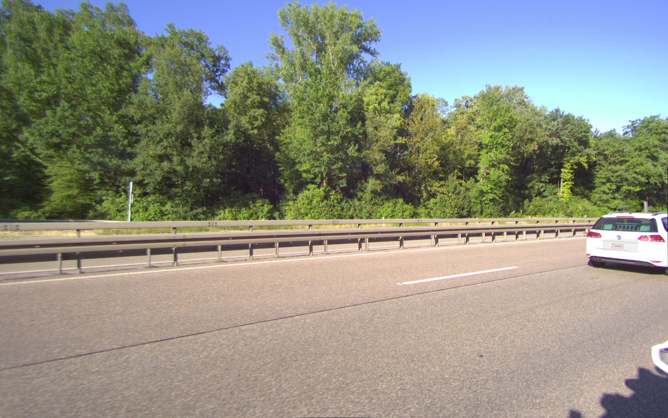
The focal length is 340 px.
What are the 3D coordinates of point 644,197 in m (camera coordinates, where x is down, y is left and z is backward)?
(-2.74, -63.29, -70.30)

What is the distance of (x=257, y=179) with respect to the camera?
44806 millimetres

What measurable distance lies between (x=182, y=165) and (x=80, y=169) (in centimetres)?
1084

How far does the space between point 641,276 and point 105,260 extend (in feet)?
48.6

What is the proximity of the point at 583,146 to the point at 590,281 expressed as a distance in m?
60.1

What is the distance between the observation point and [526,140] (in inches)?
2138

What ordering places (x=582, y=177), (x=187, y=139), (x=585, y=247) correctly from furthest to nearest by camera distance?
(x=582, y=177) > (x=187, y=139) > (x=585, y=247)

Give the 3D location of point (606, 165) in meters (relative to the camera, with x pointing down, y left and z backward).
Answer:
(-8.07, -49.31, -62.60)

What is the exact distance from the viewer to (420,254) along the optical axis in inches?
415

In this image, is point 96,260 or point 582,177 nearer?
point 96,260

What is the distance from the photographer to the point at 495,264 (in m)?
8.94

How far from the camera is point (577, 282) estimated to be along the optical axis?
6.98m

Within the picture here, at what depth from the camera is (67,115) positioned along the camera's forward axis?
93.8 ft

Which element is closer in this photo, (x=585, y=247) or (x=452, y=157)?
(x=585, y=247)

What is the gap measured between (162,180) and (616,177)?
7794 centimetres

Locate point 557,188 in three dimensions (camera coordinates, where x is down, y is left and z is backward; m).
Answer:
(-4.05, -40.41, -62.79)

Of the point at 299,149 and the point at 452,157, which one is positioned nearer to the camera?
the point at 299,149

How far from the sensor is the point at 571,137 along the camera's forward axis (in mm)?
56855

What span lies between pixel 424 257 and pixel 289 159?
32.2 meters

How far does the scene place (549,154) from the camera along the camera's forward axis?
5892 centimetres

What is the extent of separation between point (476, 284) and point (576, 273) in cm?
312

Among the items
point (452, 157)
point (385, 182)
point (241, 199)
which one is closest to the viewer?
point (241, 199)

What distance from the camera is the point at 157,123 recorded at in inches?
1126
